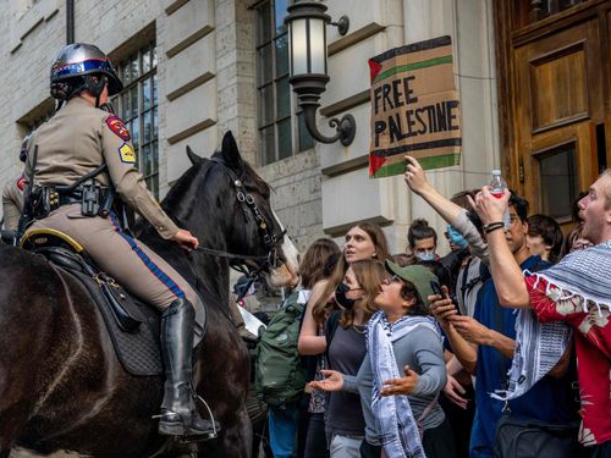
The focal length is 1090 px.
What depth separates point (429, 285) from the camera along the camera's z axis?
6009 mm

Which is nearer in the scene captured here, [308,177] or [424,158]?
[424,158]

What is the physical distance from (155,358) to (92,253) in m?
0.65

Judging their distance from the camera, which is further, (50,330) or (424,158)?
(424,158)

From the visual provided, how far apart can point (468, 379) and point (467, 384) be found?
0.06 metres

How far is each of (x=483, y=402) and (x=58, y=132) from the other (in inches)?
103

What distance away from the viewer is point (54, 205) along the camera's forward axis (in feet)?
18.8

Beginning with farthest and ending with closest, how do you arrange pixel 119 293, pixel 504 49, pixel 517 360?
1. pixel 504 49
2. pixel 119 293
3. pixel 517 360

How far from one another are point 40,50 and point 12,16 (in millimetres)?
2079

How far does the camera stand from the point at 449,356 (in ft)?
21.9

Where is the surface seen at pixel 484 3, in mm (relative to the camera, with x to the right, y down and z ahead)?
(1618, -2044, 9921)

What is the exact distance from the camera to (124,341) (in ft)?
17.6

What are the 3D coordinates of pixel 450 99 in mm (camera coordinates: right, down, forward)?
(831, -744, 6297)

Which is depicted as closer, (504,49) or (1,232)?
(1,232)

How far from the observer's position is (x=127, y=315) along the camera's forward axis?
17.6ft

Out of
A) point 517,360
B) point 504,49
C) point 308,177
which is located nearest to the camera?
point 517,360

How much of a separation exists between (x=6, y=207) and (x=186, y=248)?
171cm

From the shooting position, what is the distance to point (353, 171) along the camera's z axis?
10.4 meters

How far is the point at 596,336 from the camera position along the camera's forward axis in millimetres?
4157

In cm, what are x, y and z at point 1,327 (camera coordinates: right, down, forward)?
(-129, 42, 461)

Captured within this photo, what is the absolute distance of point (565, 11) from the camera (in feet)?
29.9

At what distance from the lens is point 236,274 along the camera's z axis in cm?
1260

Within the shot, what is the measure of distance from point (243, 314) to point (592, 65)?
3.41 m
